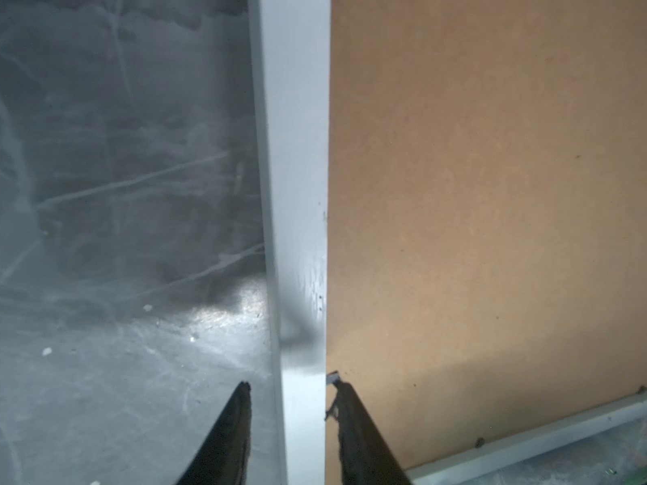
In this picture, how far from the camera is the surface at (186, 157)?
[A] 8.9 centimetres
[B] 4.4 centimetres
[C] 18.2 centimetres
[A] 8.9 centimetres
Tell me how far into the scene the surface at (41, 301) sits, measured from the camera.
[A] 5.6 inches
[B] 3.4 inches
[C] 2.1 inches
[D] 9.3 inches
[B] 3.4 inches
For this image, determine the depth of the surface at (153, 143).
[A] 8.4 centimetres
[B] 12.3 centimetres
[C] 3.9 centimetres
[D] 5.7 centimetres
[A] 8.4 centimetres
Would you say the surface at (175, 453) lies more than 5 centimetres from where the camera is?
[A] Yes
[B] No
[A] Yes
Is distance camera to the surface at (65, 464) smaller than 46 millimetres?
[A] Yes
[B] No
[B] No
